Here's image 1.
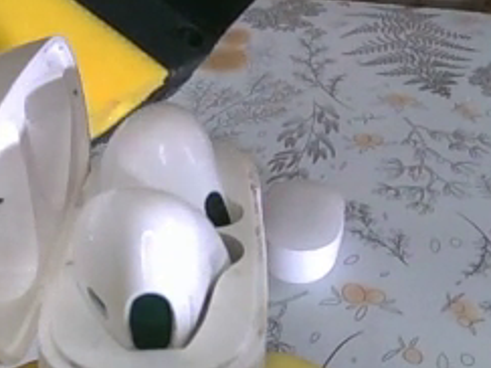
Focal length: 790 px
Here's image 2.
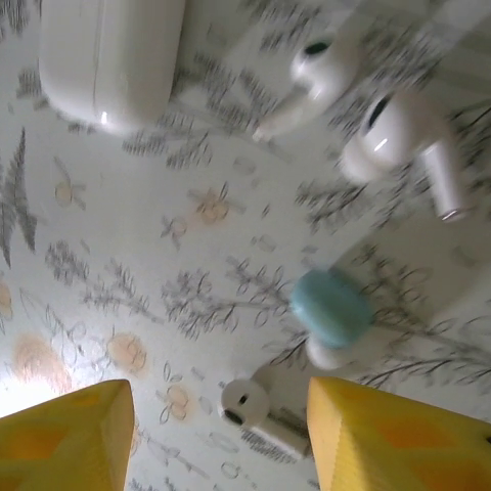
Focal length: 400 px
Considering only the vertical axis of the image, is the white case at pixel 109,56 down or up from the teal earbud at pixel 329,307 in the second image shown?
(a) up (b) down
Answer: a
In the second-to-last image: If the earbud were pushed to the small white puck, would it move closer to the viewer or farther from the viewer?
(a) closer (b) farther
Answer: b
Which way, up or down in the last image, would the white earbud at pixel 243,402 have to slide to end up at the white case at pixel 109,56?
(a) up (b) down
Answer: a
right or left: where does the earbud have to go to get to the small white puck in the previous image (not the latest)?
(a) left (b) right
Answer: b
